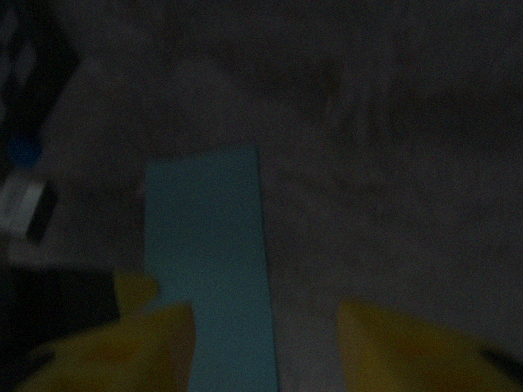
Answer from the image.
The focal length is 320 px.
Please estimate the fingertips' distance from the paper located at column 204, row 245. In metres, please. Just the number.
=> 0.181
